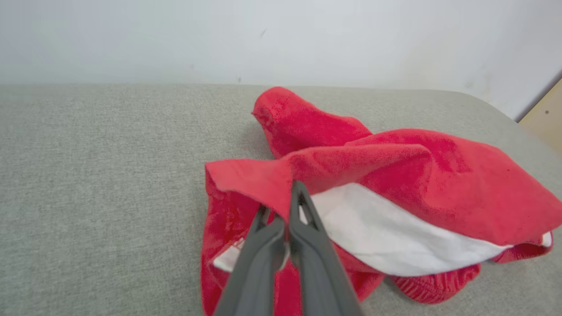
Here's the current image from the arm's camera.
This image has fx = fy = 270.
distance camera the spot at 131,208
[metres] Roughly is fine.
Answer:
About 0.17 m.
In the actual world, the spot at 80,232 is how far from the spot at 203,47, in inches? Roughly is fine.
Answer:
About 15 in.
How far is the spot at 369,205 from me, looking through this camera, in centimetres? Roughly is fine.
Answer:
About 14 cm.
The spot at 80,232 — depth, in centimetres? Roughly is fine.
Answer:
About 15 cm.
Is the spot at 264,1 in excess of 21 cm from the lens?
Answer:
Yep.
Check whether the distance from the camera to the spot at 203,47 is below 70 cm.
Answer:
Yep.
